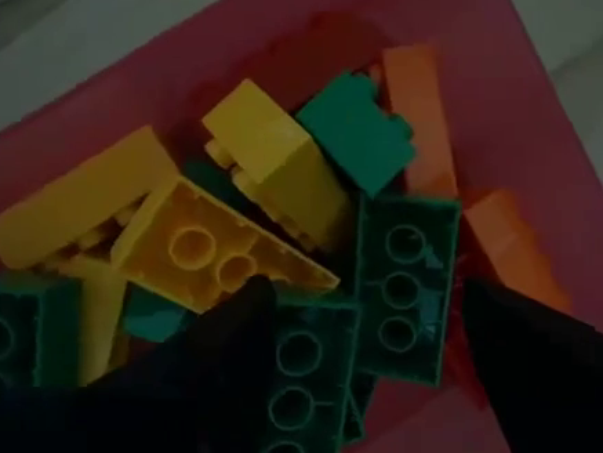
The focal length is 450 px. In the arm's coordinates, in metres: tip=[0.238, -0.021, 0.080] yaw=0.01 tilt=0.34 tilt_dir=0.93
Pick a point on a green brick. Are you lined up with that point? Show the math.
Green brick: pixel (407, 227)
Spot straight below the gripper: (345, 273)
Offset right in the picture ≈ 0.019 m
Offset up in the picture ≈ 0.014 m
Picture right, in the arm's axes = (cos(yaw), sin(yaw)) = (cos(0.01), sin(0.01)) = (1.000, 0.010)
Picture up, in the arm's axes = (-sin(yaw), cos(yaw)) = (-0.010, 1.000)
Move = offset right · picture right + offset up · picture up = 0.019 · (1.000, 0.010) + 0.014 · (-0.010, 1.000) = (0.019, 0.014) m
Goal = tip + move = (0.238, -0.021) + (0.019, 0.014) = (0.257, -0.007) m
Length of the move = √(0.019² + 0.014²) = 0.024 m
Lined up (within 0.02 m)? 0.024 ≥ 0.02, so no
